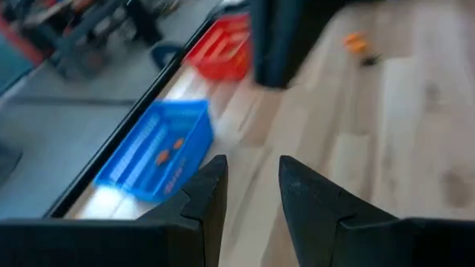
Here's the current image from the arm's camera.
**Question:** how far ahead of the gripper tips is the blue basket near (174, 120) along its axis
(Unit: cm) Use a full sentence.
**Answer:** Measured along the approach axis, the fingertips are short of the blue basket near (174, 120) by 30.0 cm.

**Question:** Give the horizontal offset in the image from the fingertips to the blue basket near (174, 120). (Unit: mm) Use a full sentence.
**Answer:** The side-to-side move that centers the gripper on the blue basket near (174, 120) is 104 mm left.

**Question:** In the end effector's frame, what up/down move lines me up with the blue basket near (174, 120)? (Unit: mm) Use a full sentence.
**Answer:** The gripper's vertical error to the blue basket near (174, 120), expressed in its own frame, is 85 mm down.

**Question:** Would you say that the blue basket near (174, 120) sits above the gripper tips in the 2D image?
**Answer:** Yes.

